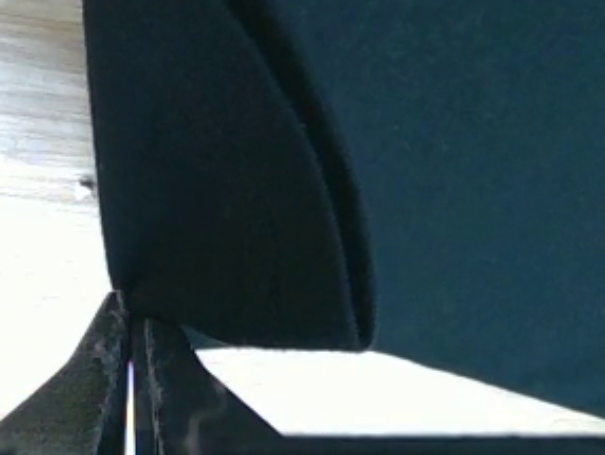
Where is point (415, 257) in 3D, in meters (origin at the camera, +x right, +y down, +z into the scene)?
(0.030, 0.008, 0.237)

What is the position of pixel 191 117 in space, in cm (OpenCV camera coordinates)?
(-2.1, -2.0, 15.3)

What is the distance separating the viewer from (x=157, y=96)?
151 mm

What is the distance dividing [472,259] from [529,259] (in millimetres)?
19

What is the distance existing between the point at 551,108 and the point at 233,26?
0.10 m

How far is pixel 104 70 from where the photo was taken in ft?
0.50

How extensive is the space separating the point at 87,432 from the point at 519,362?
0.23m

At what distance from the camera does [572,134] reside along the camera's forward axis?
0.23m

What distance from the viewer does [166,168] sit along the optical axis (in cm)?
15.6

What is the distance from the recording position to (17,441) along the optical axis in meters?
0.08

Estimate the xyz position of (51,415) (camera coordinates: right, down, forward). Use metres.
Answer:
(-0.027, 0.021, 0.088)

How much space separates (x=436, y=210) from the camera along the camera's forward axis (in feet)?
0.75

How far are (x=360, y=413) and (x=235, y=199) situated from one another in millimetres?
143

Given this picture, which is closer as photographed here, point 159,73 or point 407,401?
point 159,73

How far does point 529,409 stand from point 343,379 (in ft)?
0.28

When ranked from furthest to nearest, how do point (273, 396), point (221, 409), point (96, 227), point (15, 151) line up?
point (273, 396), point (96, 227), point (15, 151), point (221, 409)

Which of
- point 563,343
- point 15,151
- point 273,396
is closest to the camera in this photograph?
point 15,151

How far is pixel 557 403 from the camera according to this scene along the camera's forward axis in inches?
12.41

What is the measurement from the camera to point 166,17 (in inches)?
5.75

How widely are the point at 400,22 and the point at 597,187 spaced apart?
88 mm

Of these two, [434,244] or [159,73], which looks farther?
[434,244]

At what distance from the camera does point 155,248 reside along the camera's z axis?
0.16 meters

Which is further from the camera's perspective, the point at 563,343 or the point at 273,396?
the point at 563,343
